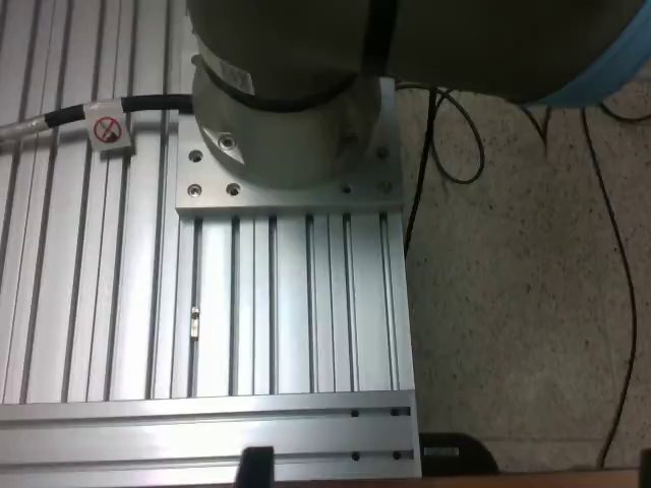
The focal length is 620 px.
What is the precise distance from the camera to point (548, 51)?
0.258 m

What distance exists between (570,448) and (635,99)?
0.807m

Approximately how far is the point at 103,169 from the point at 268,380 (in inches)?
8.64

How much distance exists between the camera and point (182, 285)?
47.8 cm

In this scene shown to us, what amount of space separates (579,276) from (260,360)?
1.029 metres

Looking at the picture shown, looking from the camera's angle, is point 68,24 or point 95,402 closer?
point 95,402

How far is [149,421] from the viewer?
1.463ft

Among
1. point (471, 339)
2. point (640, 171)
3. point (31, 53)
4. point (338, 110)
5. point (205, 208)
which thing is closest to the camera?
point (338, 110)

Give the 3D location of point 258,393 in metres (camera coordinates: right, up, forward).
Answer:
(-0.048, -0.108, 0.453)

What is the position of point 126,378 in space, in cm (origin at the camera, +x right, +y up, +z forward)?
(-14.4, -9.7, 45.5)

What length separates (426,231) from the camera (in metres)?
1.335

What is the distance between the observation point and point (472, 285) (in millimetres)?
1298

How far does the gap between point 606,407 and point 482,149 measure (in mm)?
590

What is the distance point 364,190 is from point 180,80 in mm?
191

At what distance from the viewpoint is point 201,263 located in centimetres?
48.4

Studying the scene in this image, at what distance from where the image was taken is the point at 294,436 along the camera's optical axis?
17.49 inches

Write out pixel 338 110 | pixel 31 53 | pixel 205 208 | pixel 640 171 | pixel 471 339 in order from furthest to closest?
pixel 640 171 → pixel 471 339 → pixel 31 53 → pixel 205 208 → pixel 338 110

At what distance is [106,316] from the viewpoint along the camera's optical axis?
1.539ft

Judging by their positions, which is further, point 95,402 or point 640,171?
point 640,171

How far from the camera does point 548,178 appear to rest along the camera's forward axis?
1.381m

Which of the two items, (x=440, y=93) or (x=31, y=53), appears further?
(x=440, y=93)

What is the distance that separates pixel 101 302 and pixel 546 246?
3.514 feet

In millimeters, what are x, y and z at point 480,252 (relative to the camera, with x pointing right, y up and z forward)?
(331, -14, 1323)
